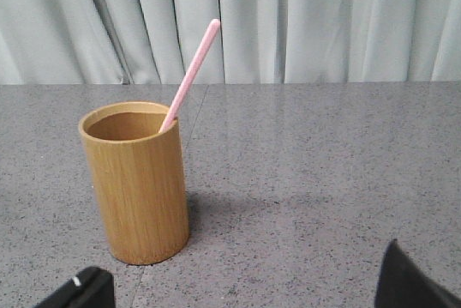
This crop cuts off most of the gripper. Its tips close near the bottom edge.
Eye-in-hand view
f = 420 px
the chopstick at (x=190, y=75) alignment move from the gripper's centerline - Left by 40 mm, then up by 29 mm.
the bamboo holder at (x=136, y=184) side relative to gripper (left/right) - Left.
fingertip approach distance the chopstick at (x=190, y=75) - 244 mm.
the bamboo holder at (x=136, y=184) offset from the gripper tips along pointing direction - 224 mm.
